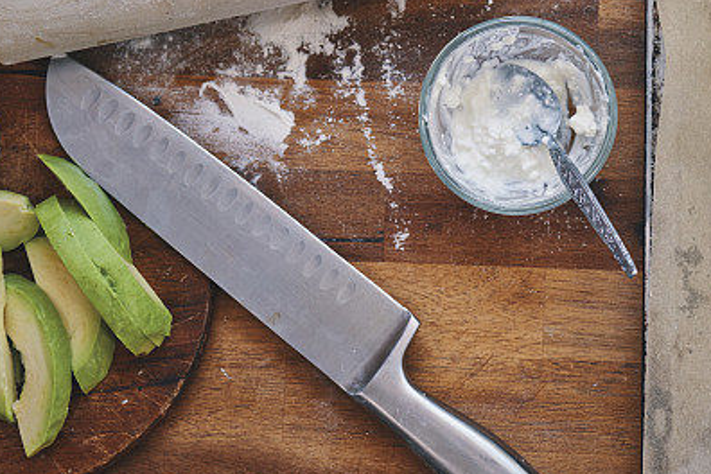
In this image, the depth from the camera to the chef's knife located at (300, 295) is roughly 24.2 in.
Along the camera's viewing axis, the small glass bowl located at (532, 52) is 24.7 in out.
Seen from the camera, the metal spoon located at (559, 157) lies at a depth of 23.4 in.
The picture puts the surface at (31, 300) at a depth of 24.0 in.
